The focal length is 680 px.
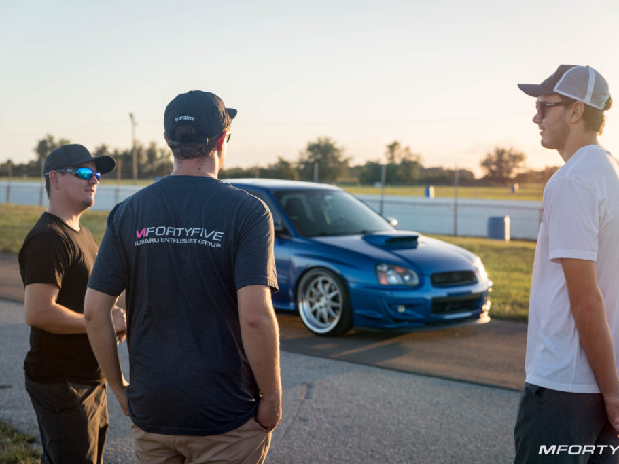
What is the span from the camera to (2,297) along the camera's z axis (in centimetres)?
946

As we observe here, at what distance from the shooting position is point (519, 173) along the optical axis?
43961 mm

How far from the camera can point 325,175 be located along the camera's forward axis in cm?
5408

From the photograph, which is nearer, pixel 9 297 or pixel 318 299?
pixel 318 299

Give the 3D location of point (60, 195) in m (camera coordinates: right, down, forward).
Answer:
(-1.18, -0.17, 3.21)

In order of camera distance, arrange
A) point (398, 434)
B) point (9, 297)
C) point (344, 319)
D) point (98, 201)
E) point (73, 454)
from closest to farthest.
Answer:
point (73, 454) → point (398, 434) → point (344, 319) → point (9, 297) → point (98, 201)

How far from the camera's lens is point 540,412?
7.45 feet

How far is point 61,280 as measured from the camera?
9.90 feet

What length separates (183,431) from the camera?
2.13 metres

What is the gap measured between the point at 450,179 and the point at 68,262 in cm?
4902

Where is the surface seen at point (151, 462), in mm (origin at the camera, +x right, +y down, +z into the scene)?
(-514, 753, 2211)

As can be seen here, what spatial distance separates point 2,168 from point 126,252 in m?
62.4

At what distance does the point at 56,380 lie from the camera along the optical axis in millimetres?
2950

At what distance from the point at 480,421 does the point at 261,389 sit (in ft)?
10.0

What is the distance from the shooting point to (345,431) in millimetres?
4575

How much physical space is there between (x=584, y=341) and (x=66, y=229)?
224cm

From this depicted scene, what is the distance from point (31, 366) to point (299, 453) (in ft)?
6.04

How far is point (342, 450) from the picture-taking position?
4240mm

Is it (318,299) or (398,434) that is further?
(318,299)

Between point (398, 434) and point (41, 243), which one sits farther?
point (398, 434)

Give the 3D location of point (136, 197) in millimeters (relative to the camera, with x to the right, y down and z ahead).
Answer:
(-570, -114, 2235)

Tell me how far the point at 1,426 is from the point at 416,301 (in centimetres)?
416

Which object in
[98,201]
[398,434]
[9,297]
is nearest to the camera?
[398,434]
